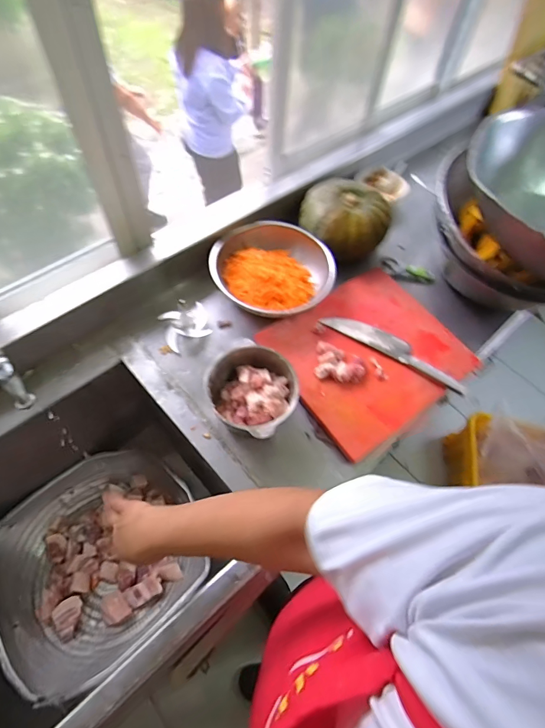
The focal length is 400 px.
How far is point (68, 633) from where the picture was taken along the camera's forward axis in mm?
896

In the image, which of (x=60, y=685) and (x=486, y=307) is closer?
(x=60, y=685)

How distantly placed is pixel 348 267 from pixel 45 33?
684 millimetres

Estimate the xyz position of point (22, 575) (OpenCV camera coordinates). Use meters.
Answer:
(-0.581, 0.492, 0.932)

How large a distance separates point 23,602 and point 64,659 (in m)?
0.158

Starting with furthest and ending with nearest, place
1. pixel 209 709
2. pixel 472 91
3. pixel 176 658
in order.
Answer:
pixel 472 91 → pixel 209 709 → pixel 176 658

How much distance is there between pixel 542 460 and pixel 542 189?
83.3cm

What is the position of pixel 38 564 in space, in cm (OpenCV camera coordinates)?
(-56.8, 48.5, 97.0)

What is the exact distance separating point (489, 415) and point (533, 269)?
2.504 ft

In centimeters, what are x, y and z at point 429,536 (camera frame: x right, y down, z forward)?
(10.5, 11.5, 26.8)

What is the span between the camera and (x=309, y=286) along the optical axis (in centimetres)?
94.6

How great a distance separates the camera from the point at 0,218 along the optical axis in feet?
3.509

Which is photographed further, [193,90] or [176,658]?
[193,90]

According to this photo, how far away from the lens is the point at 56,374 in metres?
0.833

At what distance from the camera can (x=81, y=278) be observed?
0.853 meters

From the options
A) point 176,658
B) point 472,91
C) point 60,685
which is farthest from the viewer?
point 472,91

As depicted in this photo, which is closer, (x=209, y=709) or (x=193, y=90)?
(x=209, y=709)

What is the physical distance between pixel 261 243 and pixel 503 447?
111.1cm

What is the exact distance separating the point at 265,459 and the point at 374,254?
554 mm

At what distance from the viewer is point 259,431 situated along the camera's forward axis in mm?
697

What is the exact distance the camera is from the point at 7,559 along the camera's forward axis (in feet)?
3.017

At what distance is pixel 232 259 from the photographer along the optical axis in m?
0.949

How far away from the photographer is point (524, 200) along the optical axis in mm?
961
